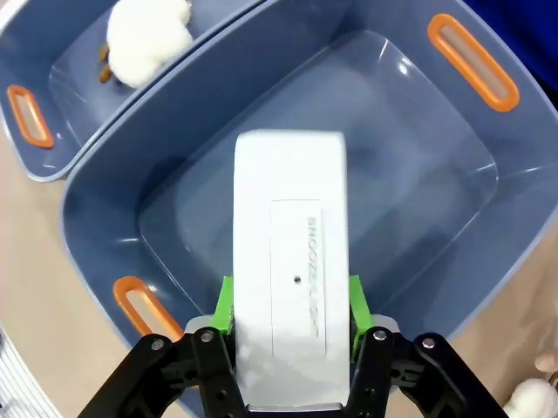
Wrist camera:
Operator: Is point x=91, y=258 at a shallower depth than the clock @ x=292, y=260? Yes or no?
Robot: No.
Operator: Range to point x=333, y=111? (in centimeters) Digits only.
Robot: 23.0
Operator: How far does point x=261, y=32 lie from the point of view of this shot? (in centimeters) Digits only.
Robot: 16.6
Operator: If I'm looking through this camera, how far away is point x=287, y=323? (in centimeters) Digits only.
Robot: 10.9
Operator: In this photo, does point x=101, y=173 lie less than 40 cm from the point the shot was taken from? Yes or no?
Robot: Yes.
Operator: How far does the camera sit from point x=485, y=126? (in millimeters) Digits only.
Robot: 203
